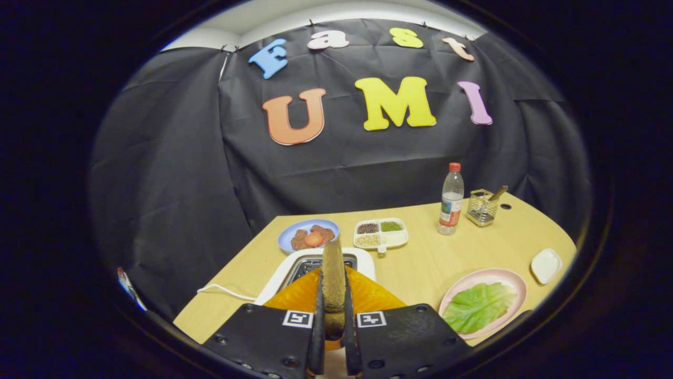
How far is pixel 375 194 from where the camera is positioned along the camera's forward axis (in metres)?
0.79

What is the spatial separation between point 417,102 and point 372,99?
8.80 inches

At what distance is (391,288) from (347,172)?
1.951ft

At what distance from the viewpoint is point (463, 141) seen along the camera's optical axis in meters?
0.67

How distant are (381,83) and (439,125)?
0.37 meters

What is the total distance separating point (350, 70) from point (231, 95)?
657 mm

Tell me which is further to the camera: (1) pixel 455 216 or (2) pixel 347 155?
(2) pixel 347 155

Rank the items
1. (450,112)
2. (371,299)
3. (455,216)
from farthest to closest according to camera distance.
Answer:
1. (450,112)
2. (455,216)
3. (371,299)

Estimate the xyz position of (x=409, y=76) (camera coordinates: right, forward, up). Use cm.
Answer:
(34.6, 60.2, 67.2)

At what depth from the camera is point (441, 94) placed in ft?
2.00

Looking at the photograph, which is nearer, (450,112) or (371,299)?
(371,299)

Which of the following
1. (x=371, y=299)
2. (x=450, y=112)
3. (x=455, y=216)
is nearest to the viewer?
(x=371, y=299)

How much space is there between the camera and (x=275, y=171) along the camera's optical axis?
2.547ft

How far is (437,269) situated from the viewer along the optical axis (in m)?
0.30

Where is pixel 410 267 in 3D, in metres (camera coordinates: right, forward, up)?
(0.163, 0.336, -0.203)

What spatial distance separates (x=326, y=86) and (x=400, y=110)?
0.38 meters

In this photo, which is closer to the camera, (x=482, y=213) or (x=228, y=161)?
(x=482, y=213)

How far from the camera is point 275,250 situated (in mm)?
493

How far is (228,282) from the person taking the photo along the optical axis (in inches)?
12.68

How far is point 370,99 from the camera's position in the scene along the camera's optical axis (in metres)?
0.67

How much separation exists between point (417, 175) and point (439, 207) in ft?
0.73

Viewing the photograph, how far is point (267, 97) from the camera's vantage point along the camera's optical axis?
0.69 m

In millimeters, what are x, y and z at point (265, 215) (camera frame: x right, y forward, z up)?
(-403, 825, -141)
